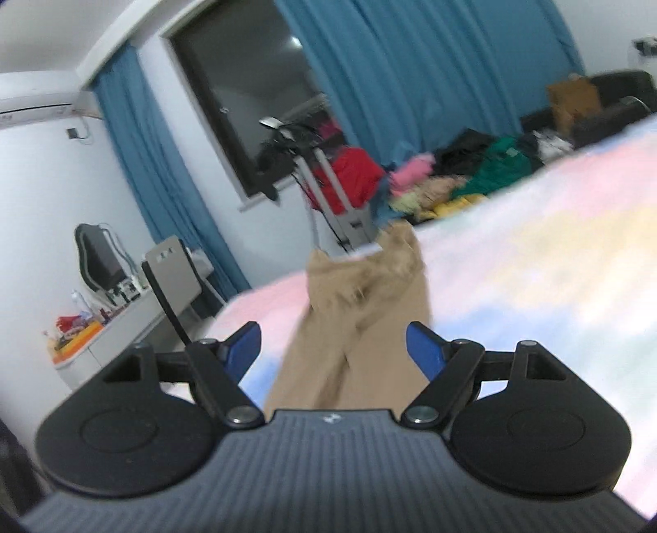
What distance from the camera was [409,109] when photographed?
1.431 metres

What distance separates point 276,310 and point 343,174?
0.867 m

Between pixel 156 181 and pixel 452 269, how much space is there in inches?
77.03

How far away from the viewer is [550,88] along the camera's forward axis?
42.83 inches

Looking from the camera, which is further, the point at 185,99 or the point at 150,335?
the point at 185,99

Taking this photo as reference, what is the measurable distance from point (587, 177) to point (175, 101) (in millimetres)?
2194

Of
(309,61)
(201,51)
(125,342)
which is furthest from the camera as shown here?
(201,51)

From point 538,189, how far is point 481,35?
1254mm

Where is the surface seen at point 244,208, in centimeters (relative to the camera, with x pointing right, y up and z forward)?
(-58.0, 30.6, 189.3)

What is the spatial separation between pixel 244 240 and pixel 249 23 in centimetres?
148.8

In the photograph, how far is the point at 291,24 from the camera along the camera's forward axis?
4.295 feet

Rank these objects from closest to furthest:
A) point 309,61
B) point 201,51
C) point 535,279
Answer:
point 535,279, point 309,61, point 201,51

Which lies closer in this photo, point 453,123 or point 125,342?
point 125,342

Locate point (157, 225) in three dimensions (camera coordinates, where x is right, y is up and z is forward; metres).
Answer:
(-1.248, 0.214, 1.899)

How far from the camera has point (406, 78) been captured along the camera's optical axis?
4.552 feet

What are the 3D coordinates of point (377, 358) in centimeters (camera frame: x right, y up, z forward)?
(5.3, -12.9, 36.4)

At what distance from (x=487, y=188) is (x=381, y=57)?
34.83 inches

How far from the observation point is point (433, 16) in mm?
1183

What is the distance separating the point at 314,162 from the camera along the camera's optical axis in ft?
4.411

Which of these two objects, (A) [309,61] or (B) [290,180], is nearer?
(A) [309,61]

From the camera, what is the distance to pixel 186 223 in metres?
1.873

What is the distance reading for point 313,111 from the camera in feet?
5.535

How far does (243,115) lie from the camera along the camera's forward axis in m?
1.780
